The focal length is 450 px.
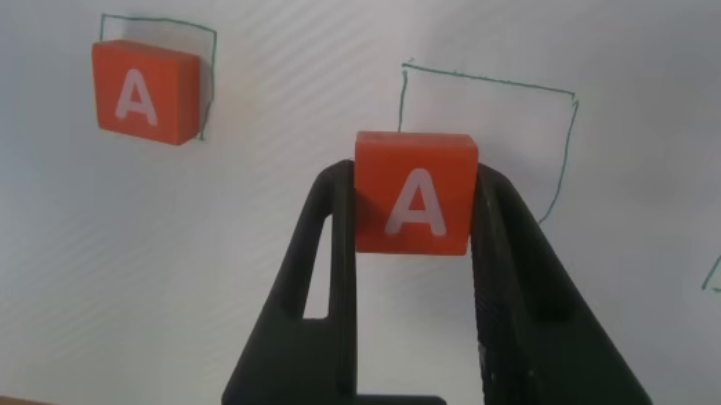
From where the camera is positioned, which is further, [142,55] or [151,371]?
[151,371]

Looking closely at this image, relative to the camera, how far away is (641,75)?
135 mm

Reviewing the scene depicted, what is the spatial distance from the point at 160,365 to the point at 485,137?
188 mm

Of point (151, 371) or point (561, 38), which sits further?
point (151, 371)

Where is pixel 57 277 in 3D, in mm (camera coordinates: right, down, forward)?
(-140, 34, 210)

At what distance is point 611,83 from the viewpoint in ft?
0.452

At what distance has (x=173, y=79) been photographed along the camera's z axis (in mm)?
146

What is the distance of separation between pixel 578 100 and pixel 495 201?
0.212 feet

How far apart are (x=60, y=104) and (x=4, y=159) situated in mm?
41

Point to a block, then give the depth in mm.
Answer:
[413,194], 111 mm

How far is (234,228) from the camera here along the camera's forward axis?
0.183m

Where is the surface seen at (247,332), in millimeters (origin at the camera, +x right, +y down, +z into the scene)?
(-51, 59, 205)

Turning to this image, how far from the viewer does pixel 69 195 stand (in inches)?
7.51

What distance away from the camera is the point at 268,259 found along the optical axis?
18.7 cm

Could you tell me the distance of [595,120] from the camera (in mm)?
143

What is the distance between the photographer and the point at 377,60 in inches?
5.80

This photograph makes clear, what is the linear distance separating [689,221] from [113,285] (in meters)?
0.235

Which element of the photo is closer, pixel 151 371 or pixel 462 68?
pixel 462 68
